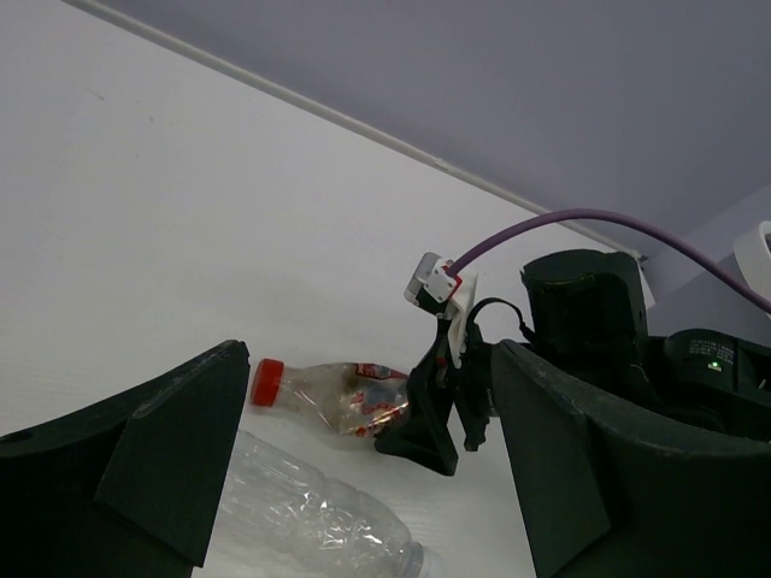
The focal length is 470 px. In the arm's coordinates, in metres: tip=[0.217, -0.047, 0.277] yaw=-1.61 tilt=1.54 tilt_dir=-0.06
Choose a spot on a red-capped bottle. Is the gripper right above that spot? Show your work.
Red-capped bottle: pixel (319, 395)
Spot straight below the gripper: (197, 516)
Offset right in the image ≈ 0.074 m
Offset up in the image ≈ 0.100 m
Image right, in the arm's axes = (cos(yaw), sin(yaw)) = (cos(-1.61), sin(-1.61)) = (-0.039, -0.999)
Image up, in the arm's axes = (-sin(yaw), cos(yaw)) = (0.999, -0.039)
Move = offset right · image right + offset up · image up = 0.074 · (-0.039, -0.999) + 0.100 · (0.999, -0.039) = (0.097, -0.078) m
New position = tip + move = (0.217, -0.047) + (0.097, -0.078) = (0.314, -0.125) m
Distance to move = √(0.097² + (-0.078)²) = 0.124 m
Lined up (within 0.02 m)? 0.124 ≥ 0.02, so no
